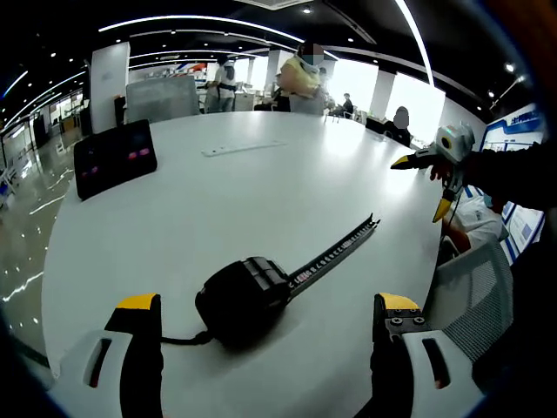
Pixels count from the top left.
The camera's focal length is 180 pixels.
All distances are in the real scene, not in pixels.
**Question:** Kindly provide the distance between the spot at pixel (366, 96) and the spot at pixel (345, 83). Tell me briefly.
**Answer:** My estimate is 794 mm.

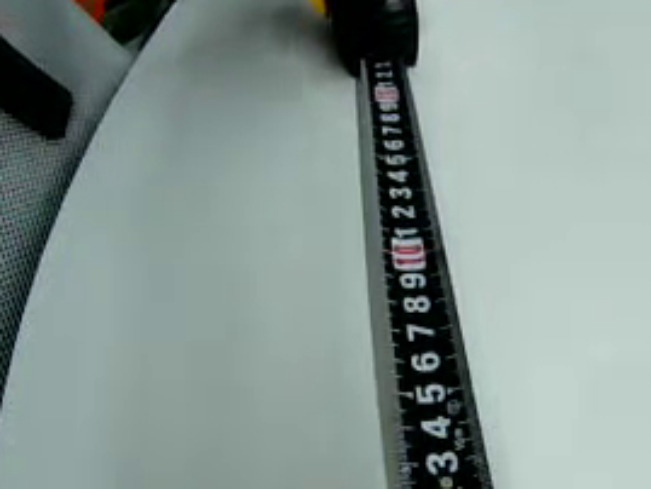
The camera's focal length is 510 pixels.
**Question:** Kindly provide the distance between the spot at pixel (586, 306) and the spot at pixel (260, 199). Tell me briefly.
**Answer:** My estimate is 134 mm.

